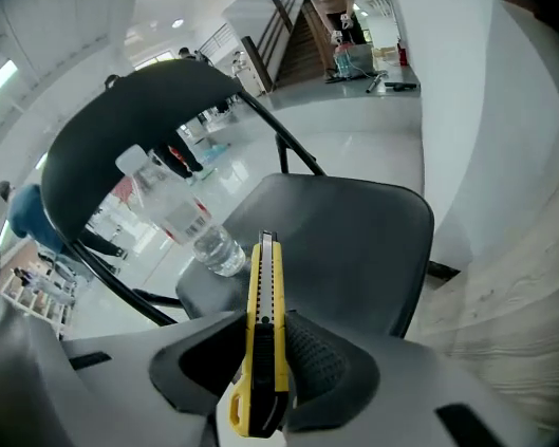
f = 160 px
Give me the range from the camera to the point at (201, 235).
18.6 cm
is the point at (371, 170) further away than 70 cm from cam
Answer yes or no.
yes
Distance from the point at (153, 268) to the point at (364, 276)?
163.4 cm
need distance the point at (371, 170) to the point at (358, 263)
98.9 cm
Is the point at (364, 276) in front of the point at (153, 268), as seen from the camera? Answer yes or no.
yes
